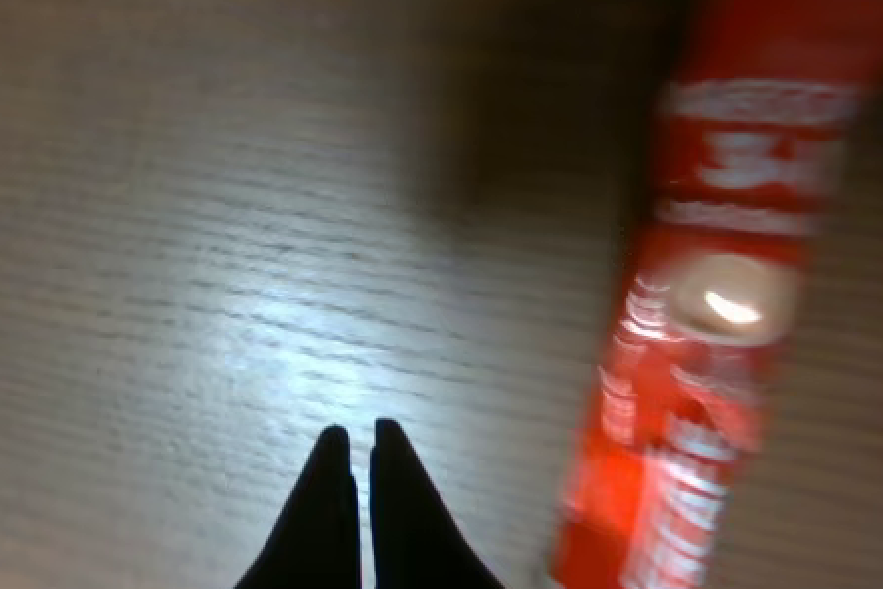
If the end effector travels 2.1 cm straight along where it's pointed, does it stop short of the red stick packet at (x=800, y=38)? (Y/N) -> Y.
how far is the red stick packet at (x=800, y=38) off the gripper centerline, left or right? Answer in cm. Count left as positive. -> -7.0
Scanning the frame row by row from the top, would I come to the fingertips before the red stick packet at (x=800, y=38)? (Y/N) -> N.
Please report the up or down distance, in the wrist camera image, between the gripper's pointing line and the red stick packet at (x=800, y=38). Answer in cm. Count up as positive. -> 5.9
